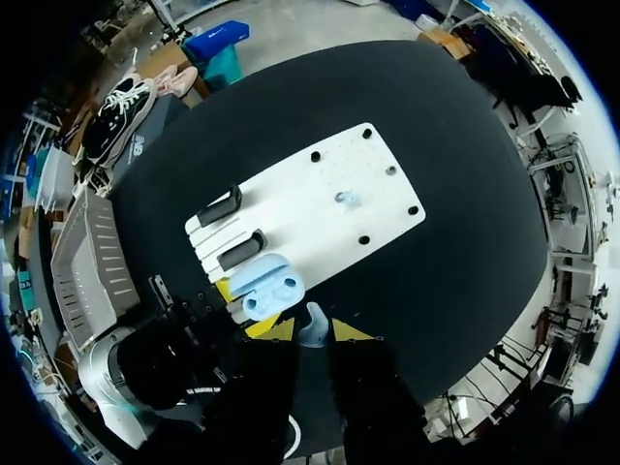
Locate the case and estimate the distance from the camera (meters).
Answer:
[264,289], 0.142 meters

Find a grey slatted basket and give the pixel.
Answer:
[91,263]

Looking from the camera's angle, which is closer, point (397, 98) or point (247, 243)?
point (247, 243)

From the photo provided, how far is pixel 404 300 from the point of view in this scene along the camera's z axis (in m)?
0.262

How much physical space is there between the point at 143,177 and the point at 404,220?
421 mm

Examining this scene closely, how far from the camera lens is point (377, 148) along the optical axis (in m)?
0.247

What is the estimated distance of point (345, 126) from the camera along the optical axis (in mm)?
252

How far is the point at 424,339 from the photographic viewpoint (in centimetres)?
26.7

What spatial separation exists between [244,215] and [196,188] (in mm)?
92

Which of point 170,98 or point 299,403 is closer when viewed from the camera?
point 299,403

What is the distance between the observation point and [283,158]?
0.825 feet

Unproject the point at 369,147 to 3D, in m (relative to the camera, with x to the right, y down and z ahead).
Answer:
(0.074, -0.129, 0.247)

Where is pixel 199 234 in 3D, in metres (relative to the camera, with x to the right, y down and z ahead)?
(-0.155, -0.011, 0.244)

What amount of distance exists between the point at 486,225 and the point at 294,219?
329mm

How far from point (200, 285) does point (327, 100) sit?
0.329 meters

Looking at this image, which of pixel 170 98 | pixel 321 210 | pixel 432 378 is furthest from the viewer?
pixel 170 98

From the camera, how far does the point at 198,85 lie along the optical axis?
648 mm

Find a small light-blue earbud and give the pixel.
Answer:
(313, 325)

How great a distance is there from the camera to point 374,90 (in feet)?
0.827

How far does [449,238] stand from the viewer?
262 millimetres
